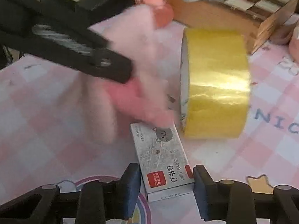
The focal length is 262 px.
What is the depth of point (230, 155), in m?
0.208
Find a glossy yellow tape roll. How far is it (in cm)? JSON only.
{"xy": [216, 85], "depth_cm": 16.8}
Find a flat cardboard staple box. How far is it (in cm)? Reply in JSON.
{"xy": [163, 158], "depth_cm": 13.9}
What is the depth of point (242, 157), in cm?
20.7
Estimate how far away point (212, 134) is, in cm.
19.1
